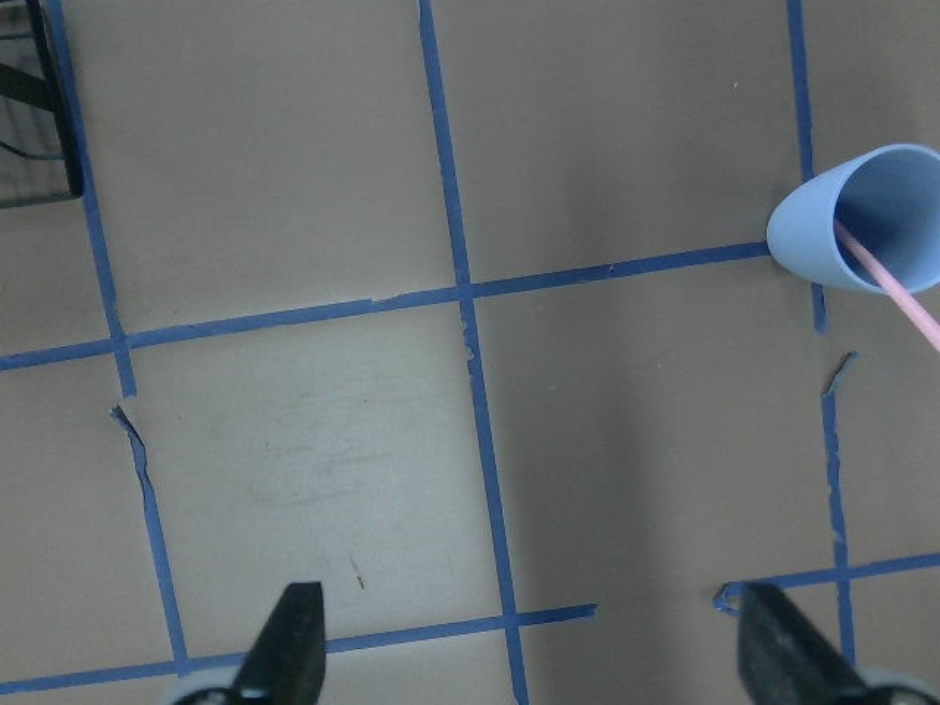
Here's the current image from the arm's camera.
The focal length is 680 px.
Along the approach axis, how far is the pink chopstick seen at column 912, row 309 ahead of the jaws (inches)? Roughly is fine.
Roughly 8 inches.
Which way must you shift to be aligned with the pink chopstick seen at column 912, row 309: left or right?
Right.
